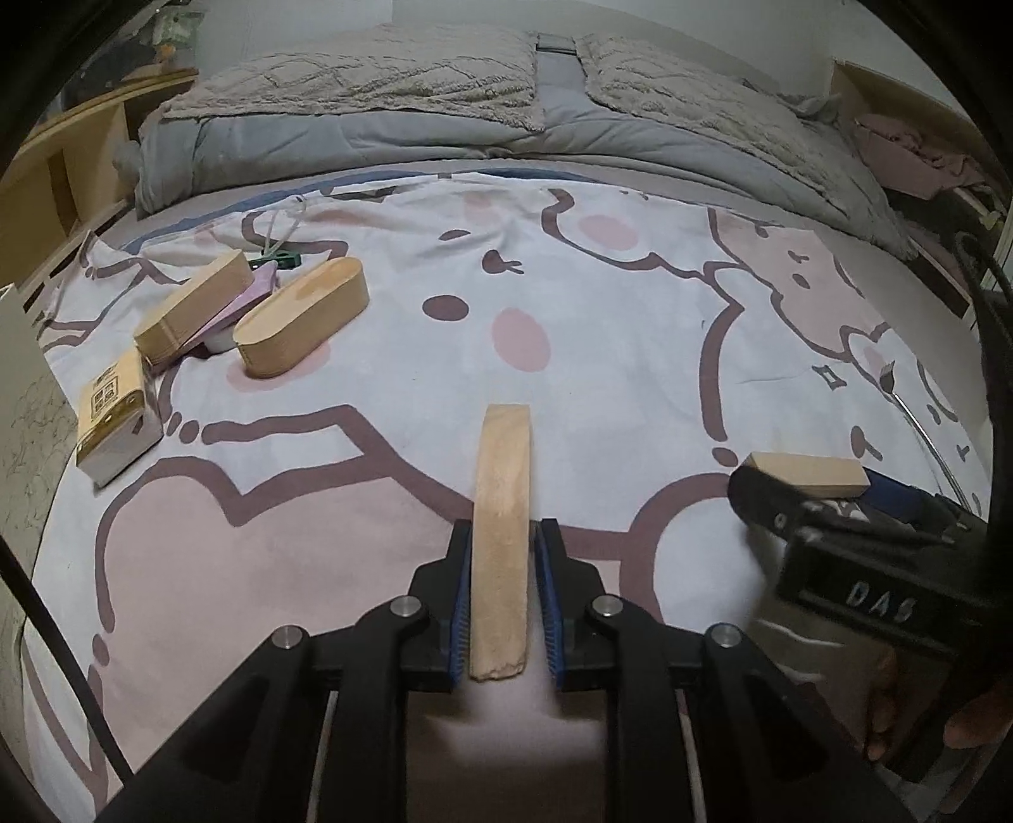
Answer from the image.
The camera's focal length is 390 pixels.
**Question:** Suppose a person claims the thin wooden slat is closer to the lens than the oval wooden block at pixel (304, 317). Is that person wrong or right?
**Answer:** Right

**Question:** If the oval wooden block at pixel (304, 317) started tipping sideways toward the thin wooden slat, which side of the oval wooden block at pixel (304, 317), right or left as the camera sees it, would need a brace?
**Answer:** Right

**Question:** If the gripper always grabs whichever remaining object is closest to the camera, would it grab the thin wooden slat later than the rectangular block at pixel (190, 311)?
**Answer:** No

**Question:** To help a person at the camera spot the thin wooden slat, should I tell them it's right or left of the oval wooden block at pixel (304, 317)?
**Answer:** Right

